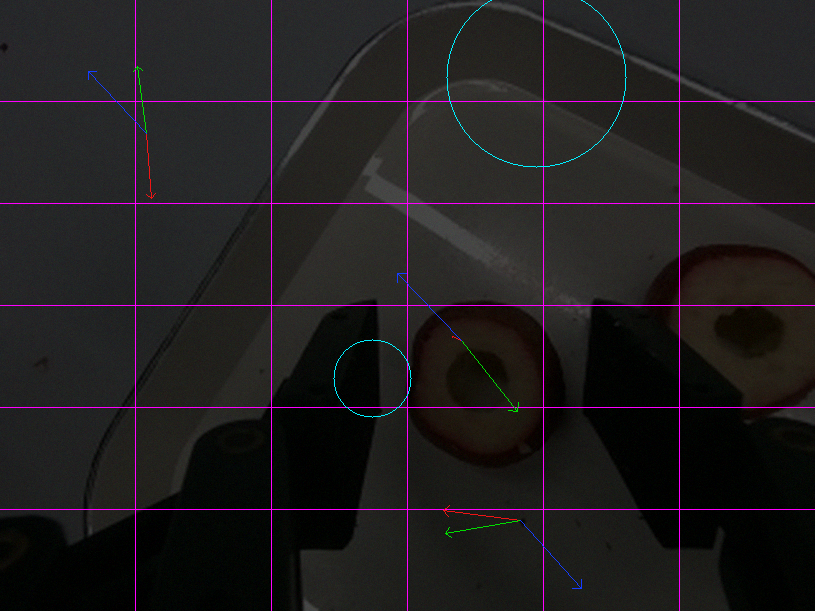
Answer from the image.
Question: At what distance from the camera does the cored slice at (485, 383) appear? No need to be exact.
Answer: ~0.10 m

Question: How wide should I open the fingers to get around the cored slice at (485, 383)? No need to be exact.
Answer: ~0.03 m

